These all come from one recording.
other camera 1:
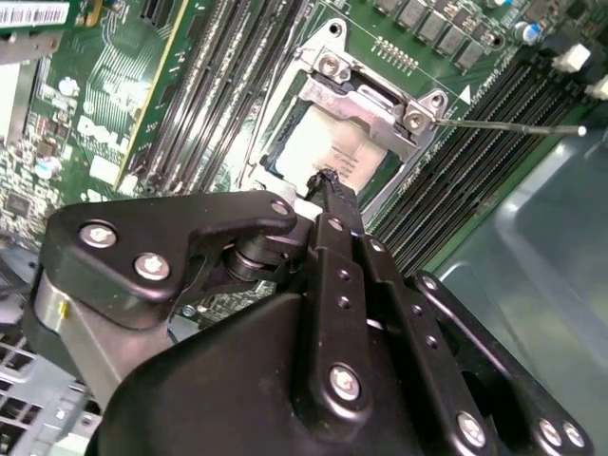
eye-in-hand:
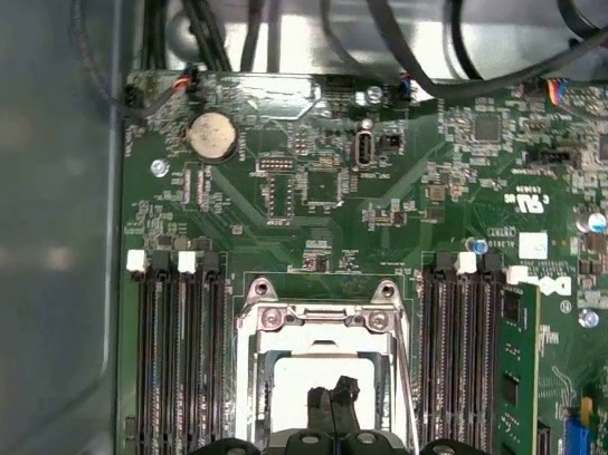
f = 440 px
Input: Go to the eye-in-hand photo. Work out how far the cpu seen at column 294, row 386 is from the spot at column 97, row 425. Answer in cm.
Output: 8.3
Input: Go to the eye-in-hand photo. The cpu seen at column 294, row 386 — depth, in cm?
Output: 19.0
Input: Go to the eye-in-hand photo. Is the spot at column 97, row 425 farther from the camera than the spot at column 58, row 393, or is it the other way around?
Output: spot at column 97, row 425
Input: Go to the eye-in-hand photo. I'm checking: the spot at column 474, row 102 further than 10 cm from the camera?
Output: Yes
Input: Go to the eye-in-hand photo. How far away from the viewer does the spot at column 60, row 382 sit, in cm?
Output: 15.3
